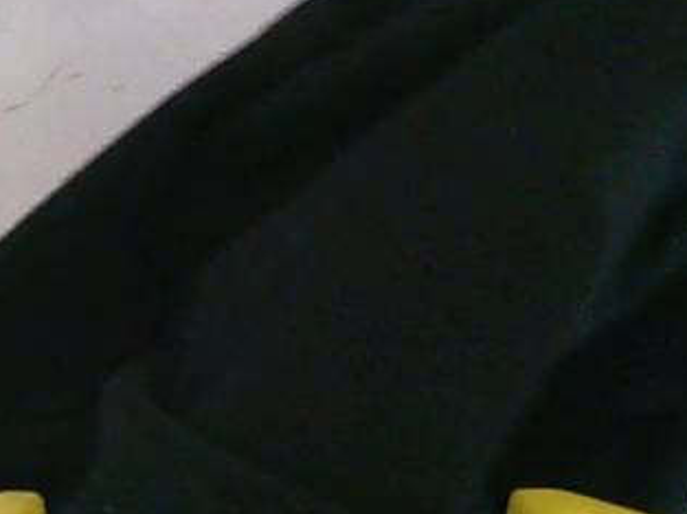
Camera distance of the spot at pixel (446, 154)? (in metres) 0.102 m
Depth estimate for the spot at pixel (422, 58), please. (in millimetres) 116 mm
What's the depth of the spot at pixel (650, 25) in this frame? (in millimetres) 98 mm
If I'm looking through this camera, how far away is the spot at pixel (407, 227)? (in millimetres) 101 mm
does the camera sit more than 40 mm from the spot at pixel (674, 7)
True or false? true
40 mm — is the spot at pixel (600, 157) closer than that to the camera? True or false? false
